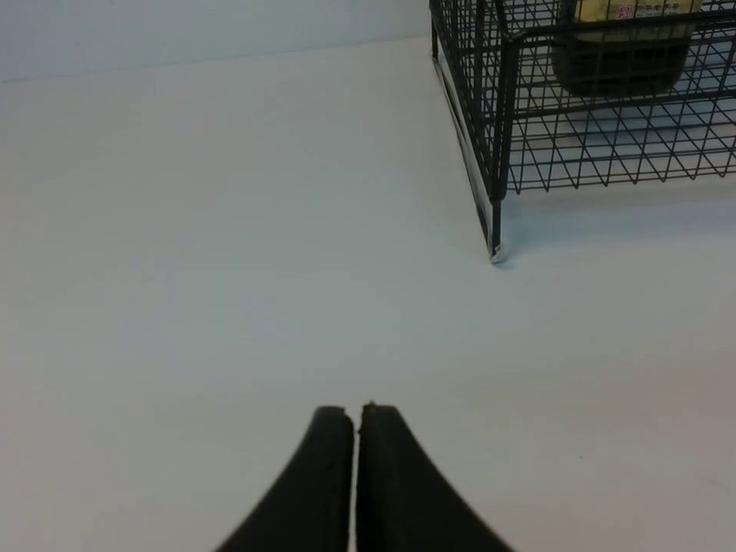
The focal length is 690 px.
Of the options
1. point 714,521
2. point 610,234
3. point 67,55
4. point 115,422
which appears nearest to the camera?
point 714,521

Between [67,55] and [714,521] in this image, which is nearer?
[714,521]

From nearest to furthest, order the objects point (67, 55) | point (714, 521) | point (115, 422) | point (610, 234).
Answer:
1. point (714, 521)
2. point (115, 422)
3. point (610, 234)
4. point (67, 55)

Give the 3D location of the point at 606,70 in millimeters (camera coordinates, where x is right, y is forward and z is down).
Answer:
(123, 366, -106)

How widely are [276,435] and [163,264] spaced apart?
0.447 feet

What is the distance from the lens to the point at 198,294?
353mm

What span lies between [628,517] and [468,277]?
5.36 inches

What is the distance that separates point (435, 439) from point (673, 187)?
0.21m

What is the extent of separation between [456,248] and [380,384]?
9.7cm

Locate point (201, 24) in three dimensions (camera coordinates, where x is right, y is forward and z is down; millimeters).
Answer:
(-130, 539, -196)

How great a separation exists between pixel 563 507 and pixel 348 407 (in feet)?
0.30

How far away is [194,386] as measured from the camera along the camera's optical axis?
0.31 metres

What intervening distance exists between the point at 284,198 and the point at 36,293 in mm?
146

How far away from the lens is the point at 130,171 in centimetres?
44.7

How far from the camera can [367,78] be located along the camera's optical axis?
51.7cm

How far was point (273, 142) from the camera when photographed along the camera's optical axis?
0.46 metres

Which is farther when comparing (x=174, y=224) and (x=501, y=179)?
(x=174, y=224)

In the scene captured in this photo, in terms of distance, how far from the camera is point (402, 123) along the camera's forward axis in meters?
0.47

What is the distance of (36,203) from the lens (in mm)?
428

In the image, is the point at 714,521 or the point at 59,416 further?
the point at 59,416

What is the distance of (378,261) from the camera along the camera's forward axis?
1.187ft

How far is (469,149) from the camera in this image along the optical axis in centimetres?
40.2

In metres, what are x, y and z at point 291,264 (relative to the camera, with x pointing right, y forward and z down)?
(-0.040, 0.365, -0.006)
